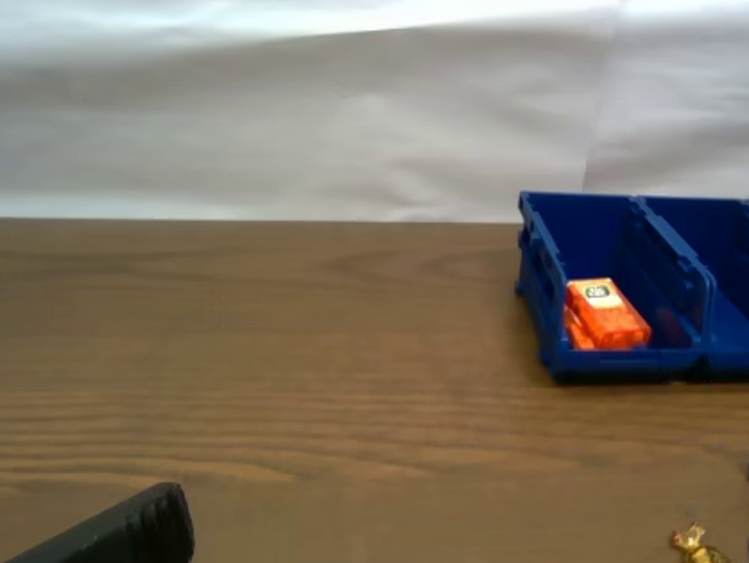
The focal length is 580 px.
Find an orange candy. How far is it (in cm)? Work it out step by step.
Position in the image: (604, 316)
Edge pixels: (565, 314), (640, 314)
Span in the image = 640 - 565 = 75 px
Actual span ≈ 5.1 cm
Distance from the camera = focal length · actual span / span in the image = 580 · 5.1 / 75 = 39.4 cm
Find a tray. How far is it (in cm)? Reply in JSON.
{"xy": [617, 359], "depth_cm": 38.1}
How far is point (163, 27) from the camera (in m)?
0.510
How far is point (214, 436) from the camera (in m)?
0.342
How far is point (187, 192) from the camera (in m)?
0.587
